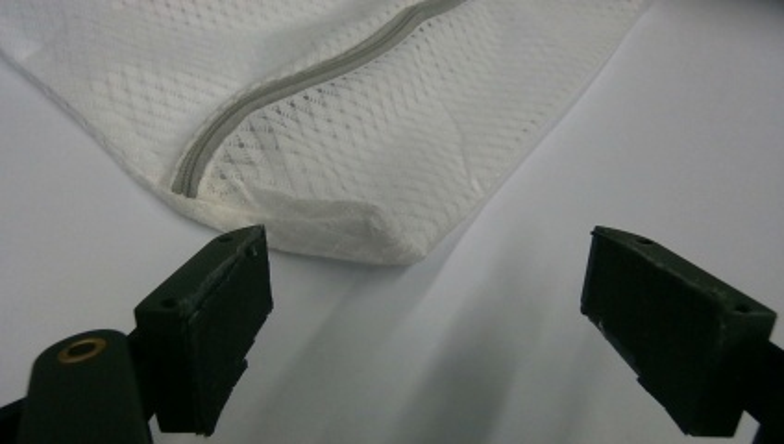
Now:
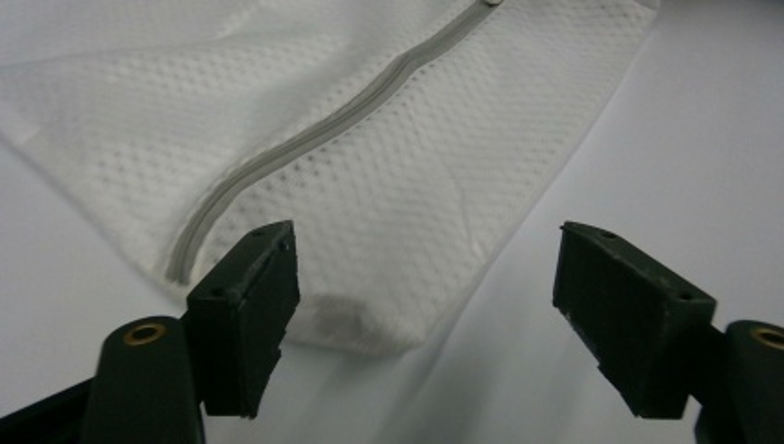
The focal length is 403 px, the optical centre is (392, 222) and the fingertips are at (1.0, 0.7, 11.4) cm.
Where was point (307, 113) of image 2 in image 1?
[317, 51]
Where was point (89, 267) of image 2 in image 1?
[93, 178]
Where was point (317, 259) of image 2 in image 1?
[325, 178]
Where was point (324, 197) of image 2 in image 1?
[332, 126]
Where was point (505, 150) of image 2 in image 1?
[506, 101]
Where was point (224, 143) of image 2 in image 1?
[231, 76]
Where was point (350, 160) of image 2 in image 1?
[357, 96]
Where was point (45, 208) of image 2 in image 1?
[47, 121]
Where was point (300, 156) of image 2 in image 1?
[309, 87]
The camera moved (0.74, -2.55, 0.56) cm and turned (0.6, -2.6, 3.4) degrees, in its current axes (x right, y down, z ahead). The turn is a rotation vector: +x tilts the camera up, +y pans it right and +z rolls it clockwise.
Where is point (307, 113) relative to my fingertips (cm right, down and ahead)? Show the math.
Same point in image 1: (317, 51)
Lens distortion: small
With the camera's turn undone = (317, 51) rotated by (-0.6, 2.6, -3.4) degrees = (326, 61)
Parallax in y = 61 - 113 = -52 px
Pixels from centre = 61 - 222 = -161 px
Depth = (focal length · move down - pixels from centre · move ahead) / parallax = (403 · (-2.55) - (-161) · 0.56) / (-52) = (-1027.65 - (-90.16)) / (-52) = -937.49 / (-52) = 18.0 cm
Right of the camera = (x - centre x) · depth / focal length = (307 - 392) · 18.0 / 403 = -3.8 cm
Down from the camera = (y - centre y) · depth / focal length = (113 - 222) · 18.0 / 403 = -4.9 cm
From the fingertips = (right, down, depth) - fingertips = (-3.8, -4.9, 18.0) - (1.0, 0.7, 11.4) = (-4.8, -5.6, 6.6) cm
Would the fingertips close on that exact spot? no
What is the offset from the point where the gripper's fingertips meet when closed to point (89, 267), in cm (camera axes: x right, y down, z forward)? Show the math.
Same point in image 1: (93, 178)
Lens distortion: small
With the camera's turn undone = (93, 178) rotated by (-0.6, 2.6, -3.4) degrees = (119, 200)
Parallax in y = 200 - 267 = -67 px
Pixels from centre = 200 - 222 = -22 px
Depth = (focal length · move down - pixels from centre · move ahead) / parallax = (403 · (-2.55) - (-22) · 0.56) / (-67) = (-1027.65 - (-12.32)) / (-67) = -1015.33 / (-67) = 15.2 cm
Right of the camera ≈ -11.6 cm
Down from the camera ≈ 1.7 cm
From the fingertips = (right, down, depth) - fingertips = (-11.6, 1.7, 15.2) - (1.0, 0.7, 11.4) = (-12.6, 1.0, 3.8) cm
Would the fingertips close on that exact spot? no
